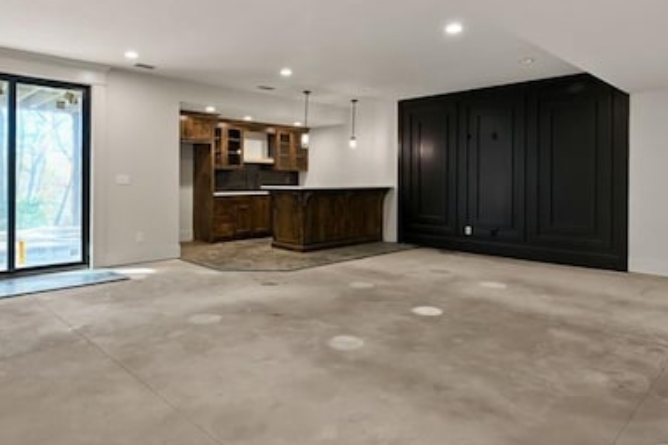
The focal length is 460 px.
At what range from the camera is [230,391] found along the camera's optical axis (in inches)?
101

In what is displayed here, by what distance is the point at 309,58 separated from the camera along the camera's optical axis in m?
5.46

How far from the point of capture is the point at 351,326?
3.77 meters

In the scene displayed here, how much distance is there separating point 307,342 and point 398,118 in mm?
6176

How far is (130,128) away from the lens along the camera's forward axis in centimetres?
604

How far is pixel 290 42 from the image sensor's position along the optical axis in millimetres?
4790

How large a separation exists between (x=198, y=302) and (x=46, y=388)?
186 cm

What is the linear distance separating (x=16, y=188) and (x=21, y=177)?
0.14 metres

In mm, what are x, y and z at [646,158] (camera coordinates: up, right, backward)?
(853, 3943, -6235)

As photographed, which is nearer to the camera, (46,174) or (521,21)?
(521,21)

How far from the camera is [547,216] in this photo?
7.04 m

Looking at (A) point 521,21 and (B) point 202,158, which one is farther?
(B) point 202,158

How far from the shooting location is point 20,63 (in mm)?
4969

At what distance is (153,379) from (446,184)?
21.0 ft

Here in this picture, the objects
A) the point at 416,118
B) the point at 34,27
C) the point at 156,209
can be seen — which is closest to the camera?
the point at 34,27

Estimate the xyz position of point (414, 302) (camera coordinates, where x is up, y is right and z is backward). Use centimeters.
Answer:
(-74, 74, -457)

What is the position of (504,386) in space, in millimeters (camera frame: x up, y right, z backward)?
(-906, 936, -2795)

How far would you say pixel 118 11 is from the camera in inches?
147

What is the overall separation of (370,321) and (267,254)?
359 centimetres

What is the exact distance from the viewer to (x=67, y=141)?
5.65 metres

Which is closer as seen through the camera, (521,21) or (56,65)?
(521,21)

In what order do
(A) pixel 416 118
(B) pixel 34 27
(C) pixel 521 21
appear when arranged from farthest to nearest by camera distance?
(A) pixel 416 118 → (B) pixel 34 27 → (C) pixel 521 21

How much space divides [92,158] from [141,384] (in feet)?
13.6
